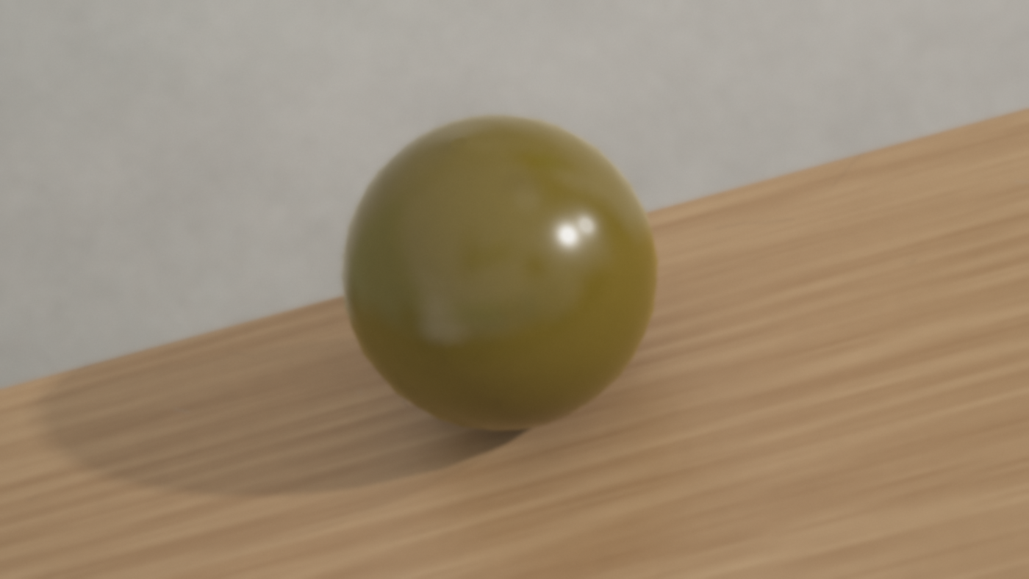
Question: Would the spot at (857, 87) be farther from the viewpoint than the ball seen at (499, 272)? Reply YES or NO.
Answer: YES

Question: How far into the scene is the spot at (497, 256), counting from the camera? Roughly is fine. Answer in a sentence.
Answer: I'd estimate 177 millimeters.

Question: Compute the depth difference, the spot at (876, 331) minus the spot at (980, 545). Roughly is fine. Tell me briefly.
Answer: 39 millimeters, approximately.

Question: The spot at (595, 425) closer than 500 millimeters to the lens? Reply YES or NO.
Answer: YES

Question: depth of the spot at (714, 142)
Roughly is fine. Answer in a sentence.
Answer: The depth is 558 millimeters.

Question: how far away is the spot at (359, 357) from the camera in this shot
Roughly is fine. Tell me briefly.
Answer: Somewhere near 241 millimeters.

Question: What's the as-the-crow-flies distance from the spot at (857, 87) to the spot at (359, 357)? Roughly is fine. Tell me briefly.
Answer: Somewhere around 384 millimeters.

Question: How far would I have to move to get from the ball seen at (499, 272) to the spot at (595, 425) in a straight line? Roughly is fine. Answer in a sentence.
Answer: It comes to 47 millimeters.

